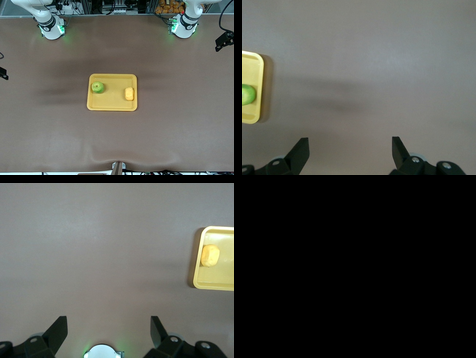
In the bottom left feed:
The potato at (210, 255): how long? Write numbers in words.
Nine centimetres.
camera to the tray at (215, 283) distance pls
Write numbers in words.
Sixty-three centimetres.
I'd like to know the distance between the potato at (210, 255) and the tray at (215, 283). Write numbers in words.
Fifteen centimetres.
